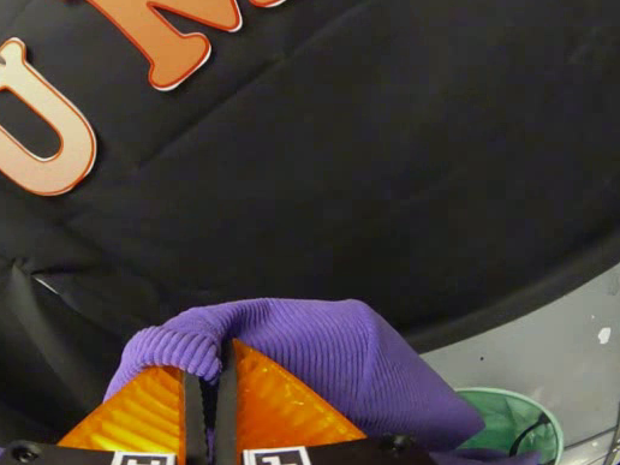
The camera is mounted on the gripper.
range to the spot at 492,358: 45 inches.
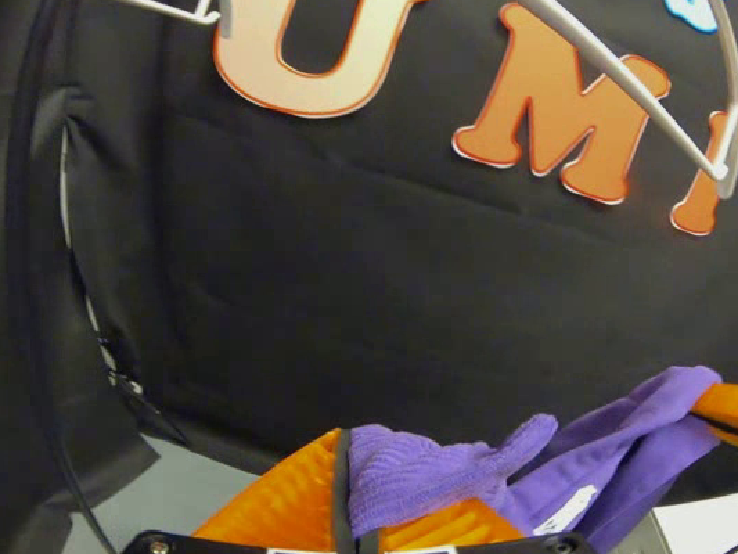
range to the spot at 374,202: 27 inches.
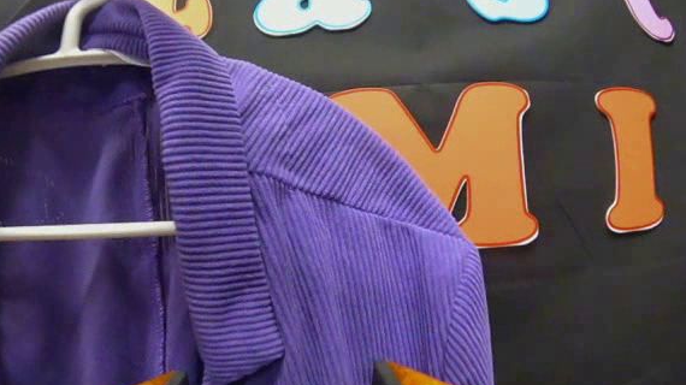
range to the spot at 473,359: 7 inches.
